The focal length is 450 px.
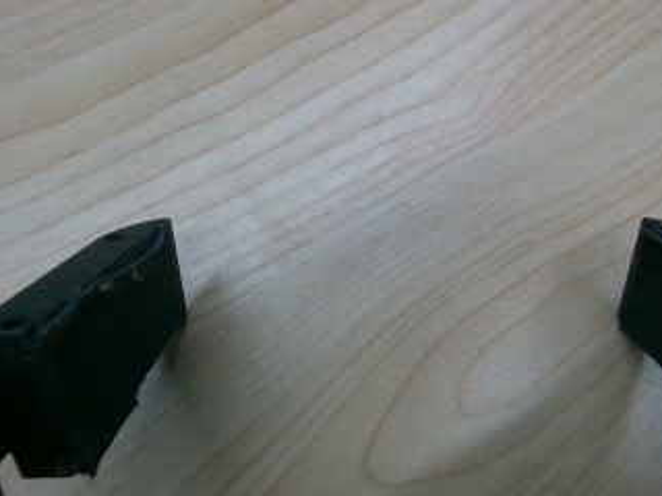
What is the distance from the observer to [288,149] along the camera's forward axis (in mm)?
113

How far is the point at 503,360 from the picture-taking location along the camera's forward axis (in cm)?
9.0

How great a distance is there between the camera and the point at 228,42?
127 mm

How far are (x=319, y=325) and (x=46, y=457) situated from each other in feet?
0.164

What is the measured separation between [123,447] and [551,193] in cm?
10.7

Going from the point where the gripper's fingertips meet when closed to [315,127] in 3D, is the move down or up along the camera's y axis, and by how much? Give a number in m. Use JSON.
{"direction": "up", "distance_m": 0.026}

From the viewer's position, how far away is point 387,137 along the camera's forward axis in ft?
0.367

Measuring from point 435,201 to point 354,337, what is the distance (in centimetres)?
3.7

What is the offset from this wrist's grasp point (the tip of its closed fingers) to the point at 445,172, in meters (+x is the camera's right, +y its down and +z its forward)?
(0.014, -0.014, 0.000)

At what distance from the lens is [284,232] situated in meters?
0.104

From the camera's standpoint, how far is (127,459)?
8.9 centimetres

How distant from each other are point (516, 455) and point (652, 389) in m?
0.032

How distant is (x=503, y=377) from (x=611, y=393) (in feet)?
0.072

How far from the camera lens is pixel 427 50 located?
0.122 metres

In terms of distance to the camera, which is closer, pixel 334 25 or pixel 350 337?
pixel 350 337

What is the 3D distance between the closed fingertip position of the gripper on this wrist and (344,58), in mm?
51

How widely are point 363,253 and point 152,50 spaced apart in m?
0.083

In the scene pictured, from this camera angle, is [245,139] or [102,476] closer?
[102,476]

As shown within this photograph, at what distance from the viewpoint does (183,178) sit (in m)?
0.112

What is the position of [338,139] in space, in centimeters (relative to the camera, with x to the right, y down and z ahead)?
(0.2, -2.7, 11.3)

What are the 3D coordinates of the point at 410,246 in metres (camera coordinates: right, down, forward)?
(0.018, 0.000, 0.101)

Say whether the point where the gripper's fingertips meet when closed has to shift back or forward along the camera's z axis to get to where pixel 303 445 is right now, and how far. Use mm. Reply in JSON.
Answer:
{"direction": "back", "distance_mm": 20}

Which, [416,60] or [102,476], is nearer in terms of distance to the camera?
[102,476]

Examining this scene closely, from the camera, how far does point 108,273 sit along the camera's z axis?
0.227 feet

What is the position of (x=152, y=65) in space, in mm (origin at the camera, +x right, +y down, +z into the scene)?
(-48, -50, 126)
